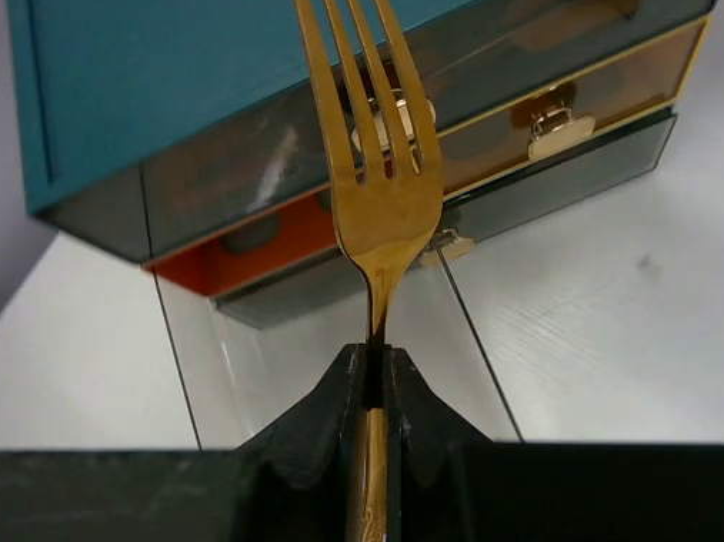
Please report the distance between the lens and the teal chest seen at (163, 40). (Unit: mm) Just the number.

259

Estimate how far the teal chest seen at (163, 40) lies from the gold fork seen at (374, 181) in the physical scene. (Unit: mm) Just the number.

183

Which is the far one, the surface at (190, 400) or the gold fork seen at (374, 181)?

surface at (190, 400)

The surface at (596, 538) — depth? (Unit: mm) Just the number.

30

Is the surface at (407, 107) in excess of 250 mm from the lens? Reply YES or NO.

NO

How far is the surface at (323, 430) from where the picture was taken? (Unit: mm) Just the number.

88

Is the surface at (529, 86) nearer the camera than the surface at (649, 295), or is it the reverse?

surface at (529, 86)

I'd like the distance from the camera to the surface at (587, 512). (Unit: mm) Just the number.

31

